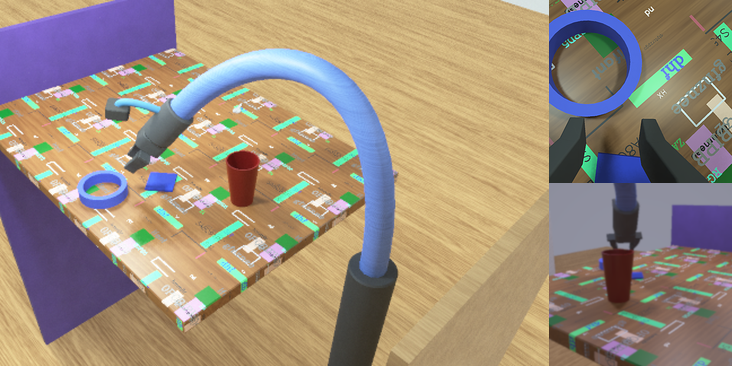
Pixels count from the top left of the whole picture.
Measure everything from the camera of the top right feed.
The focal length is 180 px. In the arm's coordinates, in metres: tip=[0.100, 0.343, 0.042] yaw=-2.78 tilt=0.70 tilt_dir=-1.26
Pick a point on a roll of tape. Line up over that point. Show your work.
Roll of tape: at (572, 28)
Going straight down, the gripper lands at: (609, 126)
Error right in the image ~ -0.038 m
Error up in the image ~ 0.091 m
Image right, in the arm's axes = (cos(yaw), sin(yaw)) = (cos(-2.78), sin(-2.78)) = (-0.935, -0.354)
Image up, in the arm's axes = (-sin(yaw), cos(yaw)) = (0.354, -0.935)
Move = error right * image right + error up * image up = -0.038 * (-0.935, -0.354) + 0.091 * (0.354, -0.935) = (0.068, -0.072) m
Goal = tip + move = (0.100, 0.343) + (0.068, -0.072) = (0.168, 0.271) m
Length of the move = sqrt(0.068**2 + (-0.072)**2) = 0.099 m
Lined up already (within 0.02 m)? 0.099 >= 0.02, so no
